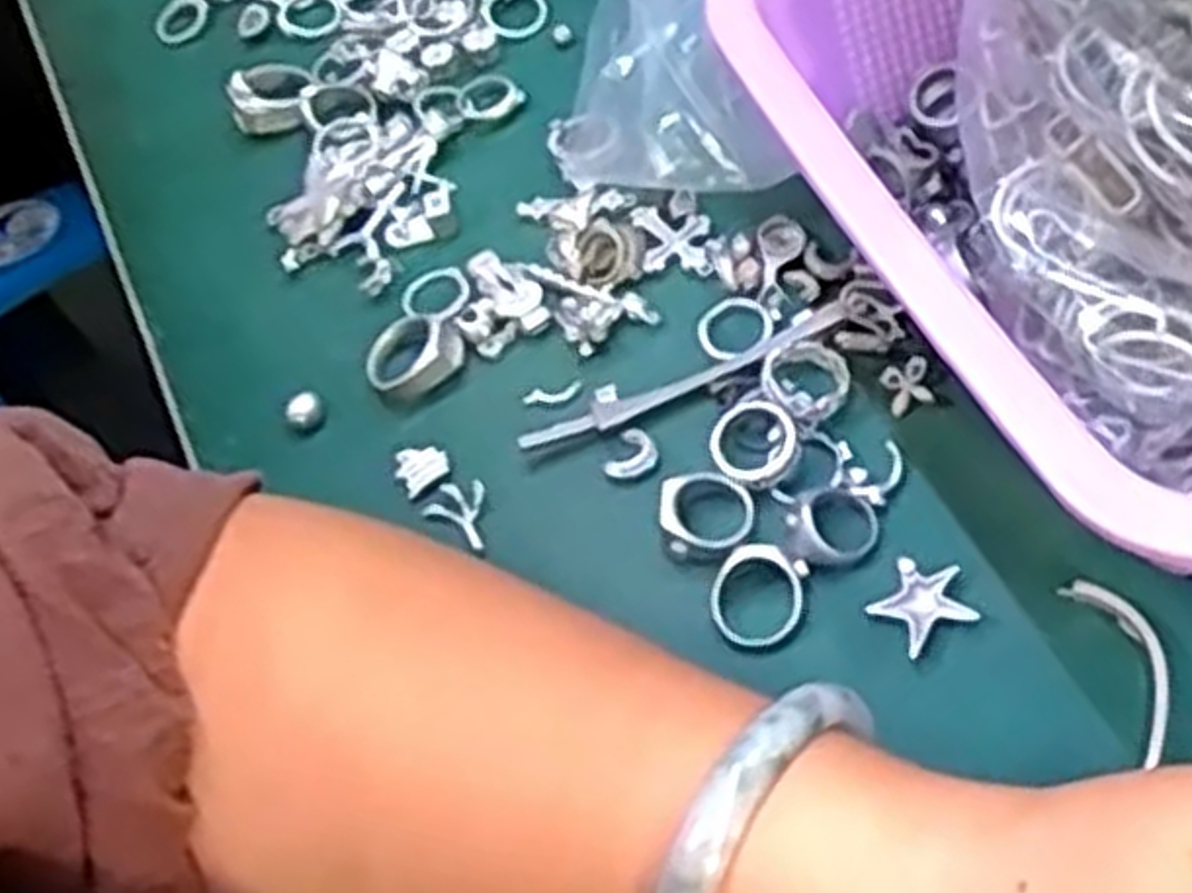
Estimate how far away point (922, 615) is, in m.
0.344
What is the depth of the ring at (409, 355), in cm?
40.7
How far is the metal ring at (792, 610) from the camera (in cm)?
35.2
